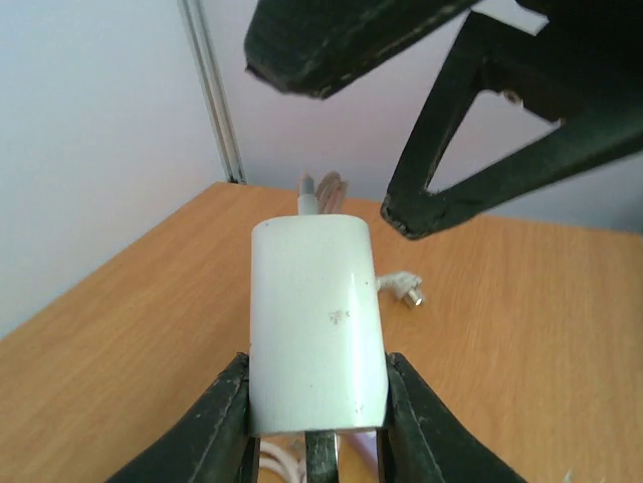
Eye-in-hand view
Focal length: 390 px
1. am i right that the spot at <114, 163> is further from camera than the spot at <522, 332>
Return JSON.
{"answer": true}
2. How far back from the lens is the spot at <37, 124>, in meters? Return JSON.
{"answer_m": 0.491}
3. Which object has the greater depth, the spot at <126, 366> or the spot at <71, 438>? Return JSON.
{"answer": "spot at <126, 366>"}
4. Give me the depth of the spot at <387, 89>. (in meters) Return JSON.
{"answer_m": 0.601}
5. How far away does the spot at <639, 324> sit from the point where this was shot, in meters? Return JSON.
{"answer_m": 0.389}
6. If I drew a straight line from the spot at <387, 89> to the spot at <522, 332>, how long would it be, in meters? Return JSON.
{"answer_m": 0.396}
